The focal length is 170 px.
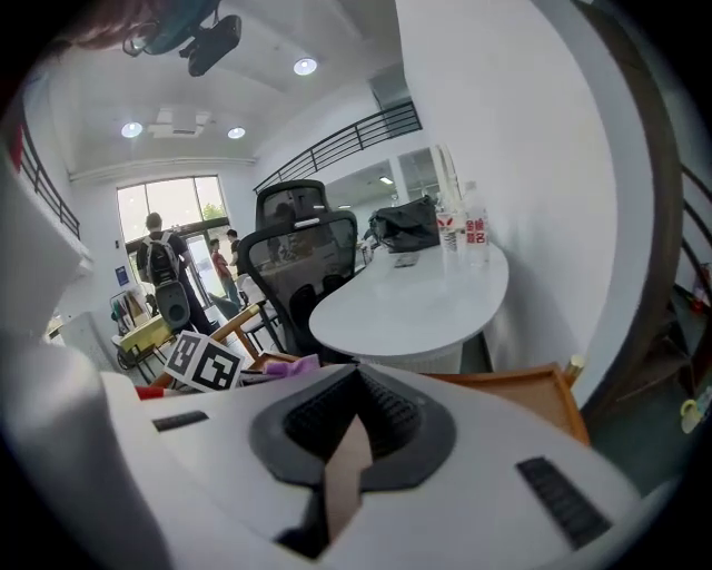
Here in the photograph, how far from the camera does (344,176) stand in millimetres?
3733

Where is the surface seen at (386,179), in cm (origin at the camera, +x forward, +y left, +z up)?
(366.6, -73.8, 249.0)

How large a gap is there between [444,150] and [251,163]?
620.9cm

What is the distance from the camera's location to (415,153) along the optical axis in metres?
3.02

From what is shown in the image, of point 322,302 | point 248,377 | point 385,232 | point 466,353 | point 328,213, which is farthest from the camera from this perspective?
point 466,353

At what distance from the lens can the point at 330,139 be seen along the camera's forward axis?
346.0 centimetres

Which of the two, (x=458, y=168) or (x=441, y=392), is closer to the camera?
(x=441, y=392)

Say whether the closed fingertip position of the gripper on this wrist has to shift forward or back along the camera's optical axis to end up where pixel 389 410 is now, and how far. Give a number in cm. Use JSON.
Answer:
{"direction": "back", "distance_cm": 3.5}

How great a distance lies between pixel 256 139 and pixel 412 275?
668.2 centimetres

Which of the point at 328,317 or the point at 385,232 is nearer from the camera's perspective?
the point at 328,317

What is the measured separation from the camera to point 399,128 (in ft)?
9.66

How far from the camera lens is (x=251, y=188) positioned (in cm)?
465.6

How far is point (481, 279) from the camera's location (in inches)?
12.53

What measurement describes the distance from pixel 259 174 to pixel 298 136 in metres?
1.94

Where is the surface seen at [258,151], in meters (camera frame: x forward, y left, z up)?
(4.168, 3.170, 4.242)

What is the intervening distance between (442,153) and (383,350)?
68.11 inches

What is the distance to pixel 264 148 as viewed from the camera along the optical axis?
160.02 inches

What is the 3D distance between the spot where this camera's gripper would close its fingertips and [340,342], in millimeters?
168

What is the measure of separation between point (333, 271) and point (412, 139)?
12.918 ft

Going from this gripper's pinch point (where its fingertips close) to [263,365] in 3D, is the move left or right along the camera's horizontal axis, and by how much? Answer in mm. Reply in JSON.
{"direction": "left", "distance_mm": 240}

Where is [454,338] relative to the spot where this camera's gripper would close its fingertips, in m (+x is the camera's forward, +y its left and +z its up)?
(0.093, -0.139, -0.023)

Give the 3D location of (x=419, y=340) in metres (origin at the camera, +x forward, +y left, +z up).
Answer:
(0.221, -0.090, -0.082)

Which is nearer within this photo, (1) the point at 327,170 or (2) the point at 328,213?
(2) the point at 328,213

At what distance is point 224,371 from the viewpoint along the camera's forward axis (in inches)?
6.52

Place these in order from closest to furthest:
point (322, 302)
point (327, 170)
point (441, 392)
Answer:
point (441, 392)
point (322, 302)
point (327, 170)

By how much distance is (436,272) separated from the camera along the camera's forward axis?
43.8 centimetres

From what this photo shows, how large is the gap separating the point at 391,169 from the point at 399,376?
4.27 meters
